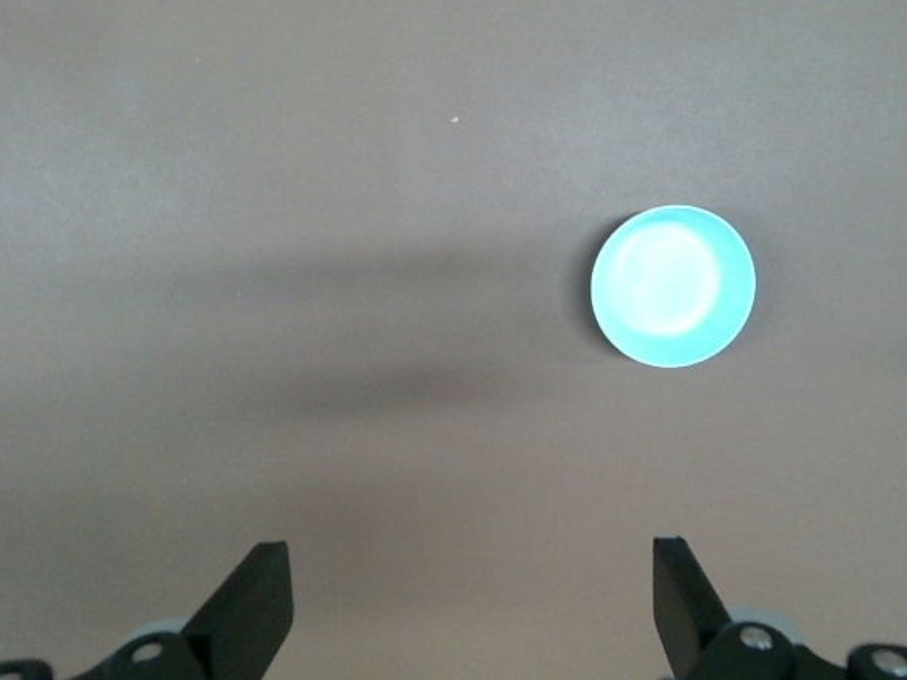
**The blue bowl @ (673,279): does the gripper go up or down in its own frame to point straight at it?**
Up

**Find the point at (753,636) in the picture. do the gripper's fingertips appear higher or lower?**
Higher

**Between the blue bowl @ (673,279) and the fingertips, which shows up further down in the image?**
The fingertips

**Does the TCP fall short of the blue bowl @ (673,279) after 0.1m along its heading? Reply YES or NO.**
YES

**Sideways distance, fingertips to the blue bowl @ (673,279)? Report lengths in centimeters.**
Right 14.1cm

